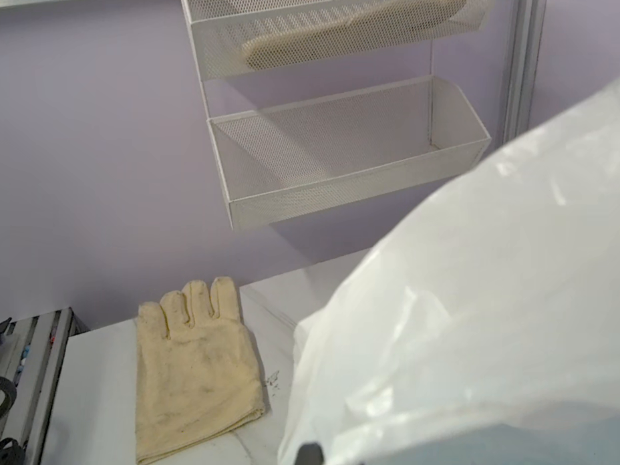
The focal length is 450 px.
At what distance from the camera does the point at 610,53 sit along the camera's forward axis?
0.537 meters

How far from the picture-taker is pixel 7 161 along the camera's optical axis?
54.6cm

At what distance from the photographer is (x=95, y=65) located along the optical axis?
0.521 meters

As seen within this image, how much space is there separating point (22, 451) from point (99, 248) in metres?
0.243

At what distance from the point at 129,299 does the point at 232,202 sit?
0.986ft

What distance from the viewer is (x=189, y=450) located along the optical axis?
463 mm

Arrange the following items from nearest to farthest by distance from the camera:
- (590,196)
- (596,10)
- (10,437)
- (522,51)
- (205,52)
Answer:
1. (590,196)
2. (205,52)
3. (10,437)
4. (596,10)
5. (522,51)

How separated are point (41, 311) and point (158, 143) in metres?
0.284

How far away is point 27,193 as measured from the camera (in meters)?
0.570

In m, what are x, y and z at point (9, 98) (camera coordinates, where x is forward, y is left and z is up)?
(0.515, 0.342, 0.144)

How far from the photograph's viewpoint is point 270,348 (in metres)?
0.563

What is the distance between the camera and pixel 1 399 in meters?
0.524

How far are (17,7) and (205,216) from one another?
31.1 centimetres

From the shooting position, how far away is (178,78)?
55.3cm

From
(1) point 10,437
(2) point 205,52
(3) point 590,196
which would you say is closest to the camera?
(3) point 590,196

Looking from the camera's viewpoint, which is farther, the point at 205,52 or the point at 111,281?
the point at 111,281

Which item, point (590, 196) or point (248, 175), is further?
point (248, 175)

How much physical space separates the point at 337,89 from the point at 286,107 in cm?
7.8

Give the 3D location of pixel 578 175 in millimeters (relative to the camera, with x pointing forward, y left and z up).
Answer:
(74, -45, 9)

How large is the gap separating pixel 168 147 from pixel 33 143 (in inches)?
6.05

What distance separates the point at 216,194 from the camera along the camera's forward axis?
0.637 metres

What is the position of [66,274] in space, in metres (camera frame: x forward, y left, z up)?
(0.636, 0.335, -0.053)
